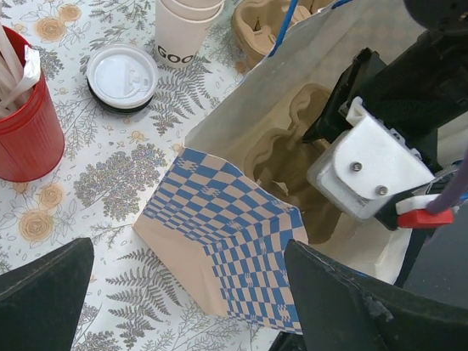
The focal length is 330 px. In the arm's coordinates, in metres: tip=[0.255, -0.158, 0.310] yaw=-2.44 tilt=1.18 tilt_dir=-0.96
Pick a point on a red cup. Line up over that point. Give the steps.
Red cup: at (20, 148)
Where the gripper would land: (138, 284)
Gap right in the image: about -0.133 m
Gap up in the image: about 0.126 m
Image right, in the arm's axes = (cos(yaw), sin(yaw)) = (cos(-2.44), sin(-2.44)) = (-0.764, -0.645)
Image up, in the arm's axes = (-sin(yaw), cos(yaw)) = (0.645, -0.764)
Move = gap right * image right + gap up * image up = -0.133 * (-0.764, -0.645) + 0.126 * (0.645, -0.764) = (0.183, -0.010) m
Target = tip + move = (0.255, -0.158) + (0.183, -0.010) = (0.438, -0.168) m
Distance to move = sqrt(0.183^2 + (-0.010)^2) = 0.183 m
Lined up already (within 0.02 m)? 0.183 >= 0.02, so no
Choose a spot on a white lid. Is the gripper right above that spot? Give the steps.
White lid: at (122, 74)
Where the gripper would land: (138, 284)
Gap right in the image: about -0.040 m
Gap up in the image: about 0.276 m
Image right, in the arm's axes = (cos(yaw), sin(yaw)) = (cos(-2.44), sin(-2.44)) = (-0.764, -0.645)
Image up, in the arm's axes = (-sin(yaw), cos(yaw)) = (0.645, -0.764)
Move = gap right * image right + gap up * image up = -0.040 * (-0.764, -0.645) + 0.276 * (0.645, -0.764) = (0.209, -0.185) m
Target = tip + move = (0.255, -0.158) + (0.209, -0.185) = (0.464, -0.343) m
Distance to move = sqrt(0.209^2 + (-0.185)^2) = 0.279 m
Lined up (within 0.02 m)? 0.279 >= 0.02, so no
